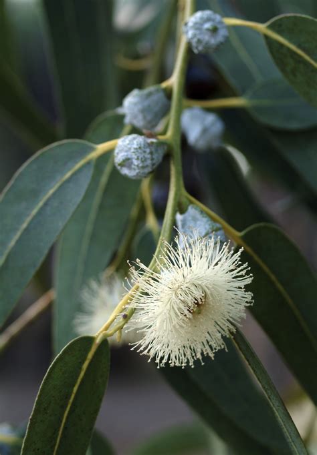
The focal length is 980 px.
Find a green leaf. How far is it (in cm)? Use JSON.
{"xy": [92, 231], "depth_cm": 39.0}
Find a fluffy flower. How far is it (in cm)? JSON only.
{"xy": [190, 301], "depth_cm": 30.1}
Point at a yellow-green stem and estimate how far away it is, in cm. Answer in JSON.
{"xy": [217, 103], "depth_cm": 40.5}
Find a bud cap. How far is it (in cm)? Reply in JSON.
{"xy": [138, 155], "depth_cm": 31.7}
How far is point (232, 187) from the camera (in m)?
0.453
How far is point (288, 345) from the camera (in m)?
0.341
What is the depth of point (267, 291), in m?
0.336
